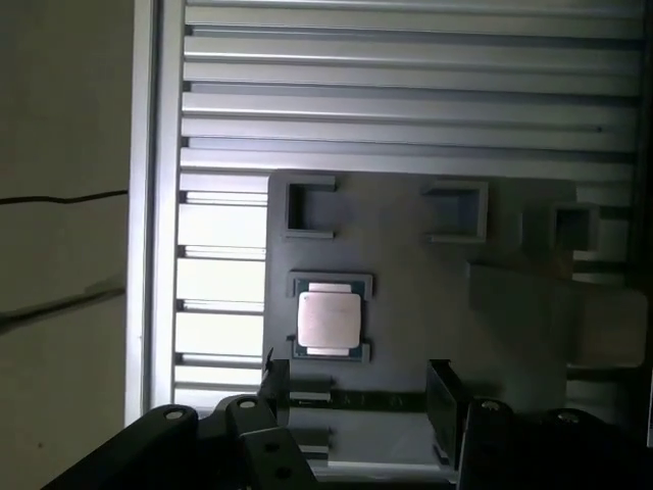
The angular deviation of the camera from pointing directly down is 2°.
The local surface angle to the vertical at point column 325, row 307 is 89°.
